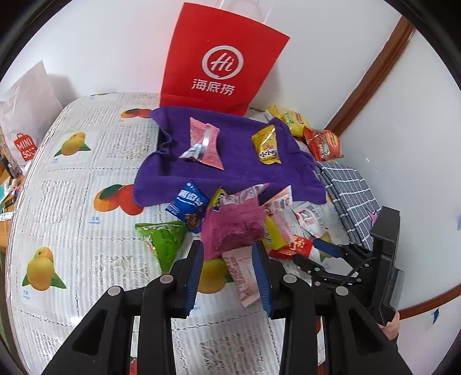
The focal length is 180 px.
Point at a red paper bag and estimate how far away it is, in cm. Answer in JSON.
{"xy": [222, 60], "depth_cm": 27.2}
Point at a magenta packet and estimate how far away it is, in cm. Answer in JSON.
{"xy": [234, 225], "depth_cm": 21.3}
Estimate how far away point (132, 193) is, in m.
0.233
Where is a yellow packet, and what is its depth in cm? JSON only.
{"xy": [266, 144], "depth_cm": 35.1}
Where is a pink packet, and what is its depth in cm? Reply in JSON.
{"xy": [205, 142], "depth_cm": 27.4}
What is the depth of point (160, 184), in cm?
22.3
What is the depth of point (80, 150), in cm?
23.2
